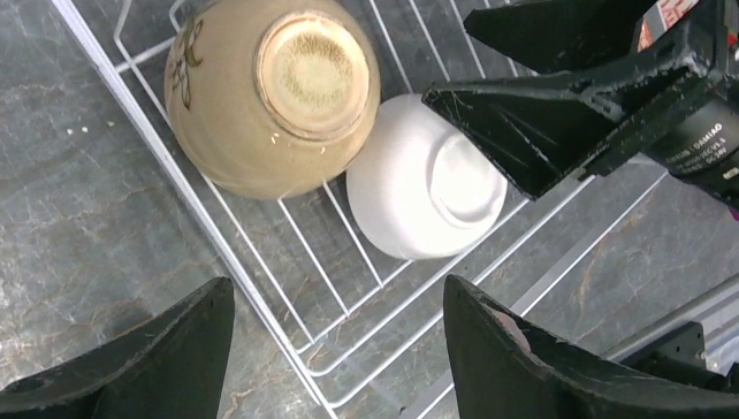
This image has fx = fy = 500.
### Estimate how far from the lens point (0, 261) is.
Looking through the camera, point (0, 261) is about 24 centimeters away.

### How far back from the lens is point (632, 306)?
Relative to the camera, point (632, 306) sits at a depth of 51 centimeters.

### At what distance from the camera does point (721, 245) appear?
Point (721, 245) has a depth from the camera of 59 centimeters.

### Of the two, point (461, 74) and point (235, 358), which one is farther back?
Measured from the camera, the farther of point (461, 74) and point (235, 358) is point (461, 74).

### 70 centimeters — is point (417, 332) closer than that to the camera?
yes

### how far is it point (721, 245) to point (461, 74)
The actual distance between point (721, 245) and point (461, 74) is close to 42 centimeters.

